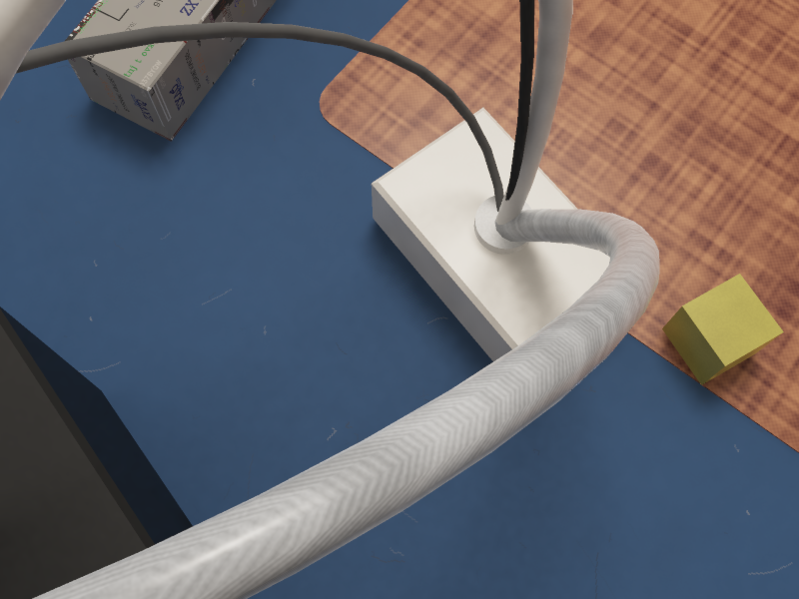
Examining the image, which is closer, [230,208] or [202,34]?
[202,34]

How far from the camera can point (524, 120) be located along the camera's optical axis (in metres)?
0.254

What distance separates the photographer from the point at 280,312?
0.366 m

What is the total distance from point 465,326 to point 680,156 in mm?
125

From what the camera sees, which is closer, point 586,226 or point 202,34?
point 202,34

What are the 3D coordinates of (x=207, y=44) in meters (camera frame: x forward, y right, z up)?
(0.380, -0.082, 0.108)

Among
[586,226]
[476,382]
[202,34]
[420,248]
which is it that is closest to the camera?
[476,382]

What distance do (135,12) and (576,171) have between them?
0.197m

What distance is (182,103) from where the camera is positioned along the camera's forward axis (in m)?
0.385

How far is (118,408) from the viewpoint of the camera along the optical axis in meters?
0.352

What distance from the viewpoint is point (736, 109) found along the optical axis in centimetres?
40.0

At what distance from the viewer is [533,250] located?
1.107 ft

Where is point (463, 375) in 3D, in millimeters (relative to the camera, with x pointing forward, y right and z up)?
(357, 26, -30)

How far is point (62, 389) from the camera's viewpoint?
264mm

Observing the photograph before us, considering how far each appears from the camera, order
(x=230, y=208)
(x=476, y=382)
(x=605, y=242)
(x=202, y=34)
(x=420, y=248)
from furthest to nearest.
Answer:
(x=230, y=208) > (x=420, y=248) > (x=605, y=242) > (x=202, y=34) > (x=476, y=382)

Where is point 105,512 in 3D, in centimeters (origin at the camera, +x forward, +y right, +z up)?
(23.6, -7.8, -5.6)

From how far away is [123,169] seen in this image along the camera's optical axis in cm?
38.9

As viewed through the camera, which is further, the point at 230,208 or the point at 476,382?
the point at 230,208

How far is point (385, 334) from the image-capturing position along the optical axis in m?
0.363

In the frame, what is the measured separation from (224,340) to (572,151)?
0.170 m

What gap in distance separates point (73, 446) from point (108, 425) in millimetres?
62

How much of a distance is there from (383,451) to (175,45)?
11.02 inches

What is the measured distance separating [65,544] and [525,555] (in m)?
0.170
